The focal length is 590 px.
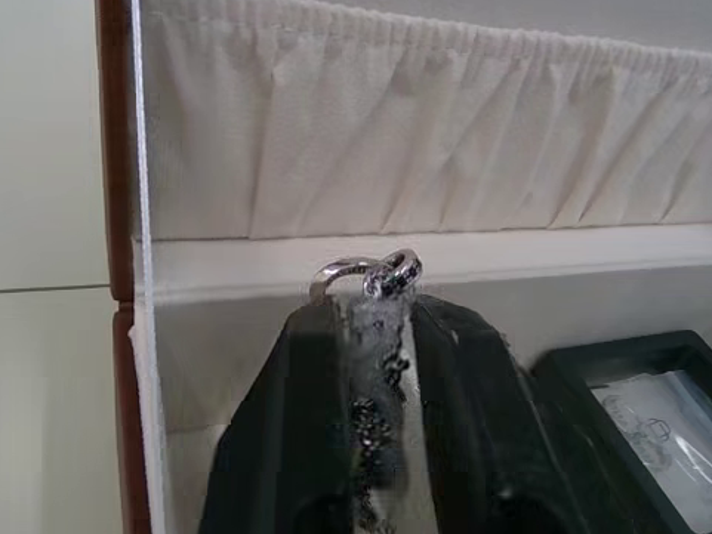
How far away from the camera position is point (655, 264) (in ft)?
0.606

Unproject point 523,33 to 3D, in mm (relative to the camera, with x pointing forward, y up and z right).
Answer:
(147, 58, 41)

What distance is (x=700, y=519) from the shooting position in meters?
0.170

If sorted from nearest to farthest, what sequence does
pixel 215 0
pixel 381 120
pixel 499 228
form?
pixel 215 0 < pixel 381 120 < pixel 499 228

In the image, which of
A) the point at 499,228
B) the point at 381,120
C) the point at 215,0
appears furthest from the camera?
the point at 499,228

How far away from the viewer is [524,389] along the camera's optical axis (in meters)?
0.070

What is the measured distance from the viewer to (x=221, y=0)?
116 mm

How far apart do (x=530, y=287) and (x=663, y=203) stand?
7.4cm

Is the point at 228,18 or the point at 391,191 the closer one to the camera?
the point at 228,18

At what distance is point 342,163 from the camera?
0.483 feet

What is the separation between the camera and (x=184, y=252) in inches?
5.46

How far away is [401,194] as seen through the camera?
0.522 feet

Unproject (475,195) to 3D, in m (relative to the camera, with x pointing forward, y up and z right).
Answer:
(0.170, 0.021, 0.034)

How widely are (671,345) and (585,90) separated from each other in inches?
3.90

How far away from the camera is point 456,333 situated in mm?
80

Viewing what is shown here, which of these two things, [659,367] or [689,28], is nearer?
[689,28]

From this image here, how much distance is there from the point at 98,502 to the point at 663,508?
14.7cm

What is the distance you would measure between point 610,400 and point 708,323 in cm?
5.4

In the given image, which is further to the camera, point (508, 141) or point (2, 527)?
point (508, 141)

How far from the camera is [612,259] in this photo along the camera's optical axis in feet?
0.594

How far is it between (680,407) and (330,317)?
0.547 feet

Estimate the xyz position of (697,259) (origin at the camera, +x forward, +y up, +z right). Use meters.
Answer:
(0.192, 0.003, 0.109)

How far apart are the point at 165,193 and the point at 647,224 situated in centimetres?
16.2
